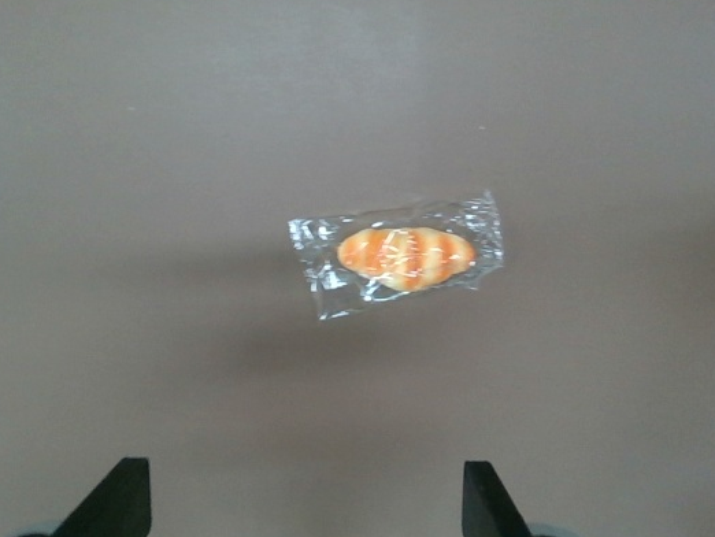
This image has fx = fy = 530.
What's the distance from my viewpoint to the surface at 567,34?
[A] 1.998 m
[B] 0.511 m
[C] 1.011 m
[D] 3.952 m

B

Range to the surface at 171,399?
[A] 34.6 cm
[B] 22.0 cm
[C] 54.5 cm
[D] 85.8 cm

C

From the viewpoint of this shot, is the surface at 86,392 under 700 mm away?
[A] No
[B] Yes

B

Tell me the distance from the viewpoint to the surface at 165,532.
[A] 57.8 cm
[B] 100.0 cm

A

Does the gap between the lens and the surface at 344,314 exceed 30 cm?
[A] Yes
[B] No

A

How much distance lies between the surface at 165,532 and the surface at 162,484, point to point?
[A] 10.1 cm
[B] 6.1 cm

B

